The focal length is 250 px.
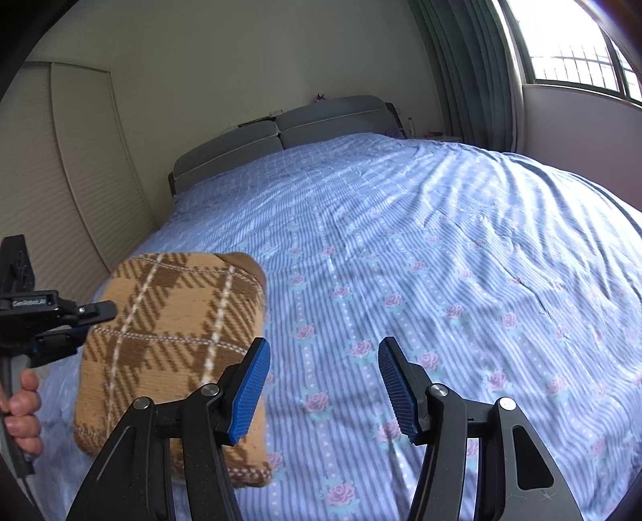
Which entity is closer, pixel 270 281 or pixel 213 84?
pixel 270 281

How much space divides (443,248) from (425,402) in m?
0.292

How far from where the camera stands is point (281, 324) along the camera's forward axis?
28.4 centimetres

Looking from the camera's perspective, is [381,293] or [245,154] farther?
[245,154]

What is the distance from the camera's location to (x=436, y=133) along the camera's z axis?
6.288 ft

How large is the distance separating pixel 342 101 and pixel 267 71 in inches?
28.16

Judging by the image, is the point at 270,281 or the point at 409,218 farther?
the point at 409,218

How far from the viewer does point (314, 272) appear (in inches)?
13.40

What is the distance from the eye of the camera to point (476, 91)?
4.081 feet

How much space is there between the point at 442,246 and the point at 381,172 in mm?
457

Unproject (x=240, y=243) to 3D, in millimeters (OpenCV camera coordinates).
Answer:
(-174, -70, 495)

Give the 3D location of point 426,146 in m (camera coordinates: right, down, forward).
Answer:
(0.516, -0.653, 1.049)

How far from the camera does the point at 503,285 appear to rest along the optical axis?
235 millimetres

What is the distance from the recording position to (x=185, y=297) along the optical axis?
204 mm

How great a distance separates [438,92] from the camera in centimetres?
165.2

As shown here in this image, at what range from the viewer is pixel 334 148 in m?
1.282

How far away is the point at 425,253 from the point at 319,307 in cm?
16.1
